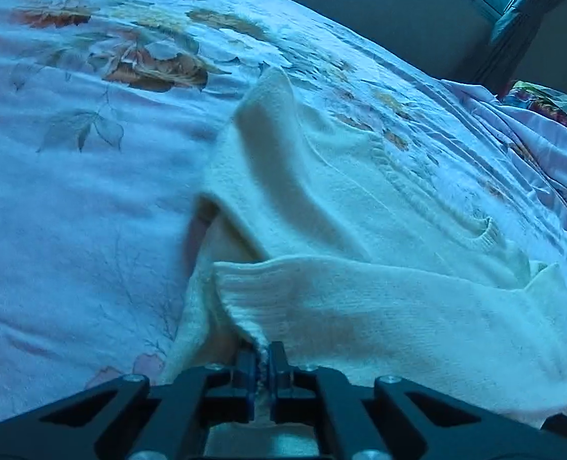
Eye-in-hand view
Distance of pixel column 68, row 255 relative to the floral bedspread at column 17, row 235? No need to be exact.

approx. 3 centimetres

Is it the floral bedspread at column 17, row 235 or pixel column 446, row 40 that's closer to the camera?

the floral bedspread at column 17, row 235

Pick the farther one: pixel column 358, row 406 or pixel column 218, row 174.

pixel column 218, row 174

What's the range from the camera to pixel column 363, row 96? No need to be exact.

approx. 49 centimetres

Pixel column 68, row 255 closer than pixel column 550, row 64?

yes

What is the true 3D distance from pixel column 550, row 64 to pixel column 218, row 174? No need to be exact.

approx. 215 centimetres

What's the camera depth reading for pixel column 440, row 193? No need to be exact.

approx. 39 centimetres

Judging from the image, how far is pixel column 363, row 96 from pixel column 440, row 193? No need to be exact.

approx. 19 centimetres

